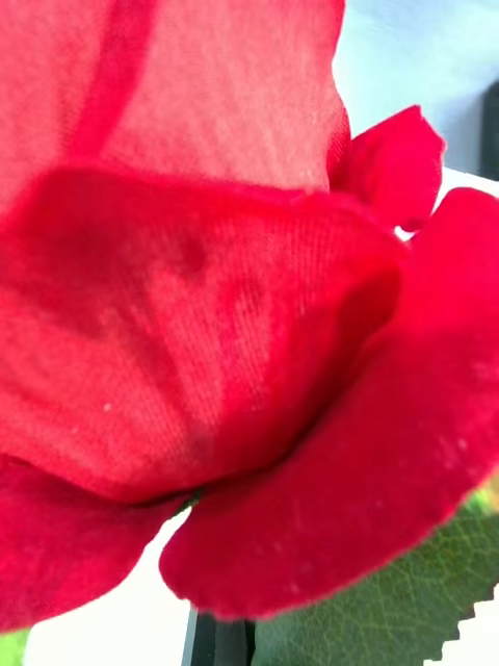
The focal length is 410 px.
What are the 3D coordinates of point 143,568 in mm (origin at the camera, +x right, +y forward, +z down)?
(-64, 260, 150)

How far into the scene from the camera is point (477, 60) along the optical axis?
1634mm

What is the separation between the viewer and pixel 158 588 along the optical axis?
0.26 metres

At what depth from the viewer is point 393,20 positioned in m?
1.53

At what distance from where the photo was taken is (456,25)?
1.63 metres

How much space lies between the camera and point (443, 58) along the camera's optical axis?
1.58 metres

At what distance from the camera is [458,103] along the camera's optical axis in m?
1.56

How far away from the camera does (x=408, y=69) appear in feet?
4.96

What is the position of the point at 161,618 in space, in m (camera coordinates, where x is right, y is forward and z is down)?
(-0.053, 0.258, 0.182)

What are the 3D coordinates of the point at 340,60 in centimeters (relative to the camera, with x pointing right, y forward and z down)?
(33.7, 141.4, -95.7)

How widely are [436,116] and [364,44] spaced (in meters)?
0.37

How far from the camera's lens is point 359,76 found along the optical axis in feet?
4.69

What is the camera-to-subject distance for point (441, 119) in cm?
152.1
